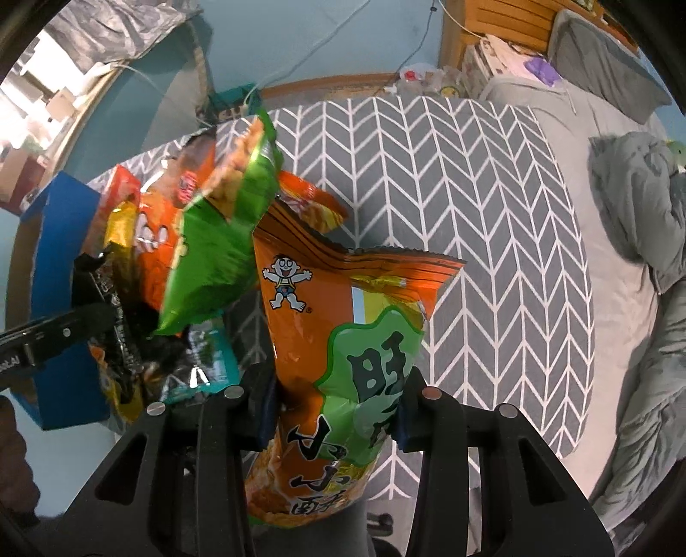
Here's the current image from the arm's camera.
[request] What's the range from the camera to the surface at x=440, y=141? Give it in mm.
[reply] Maybe 226 millimeters.
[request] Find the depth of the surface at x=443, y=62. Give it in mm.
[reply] 860 millimeters from the camera.
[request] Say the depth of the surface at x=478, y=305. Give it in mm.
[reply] Close to 192 millimeters.
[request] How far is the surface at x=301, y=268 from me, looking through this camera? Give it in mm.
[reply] Estimated at 77 millimeters.
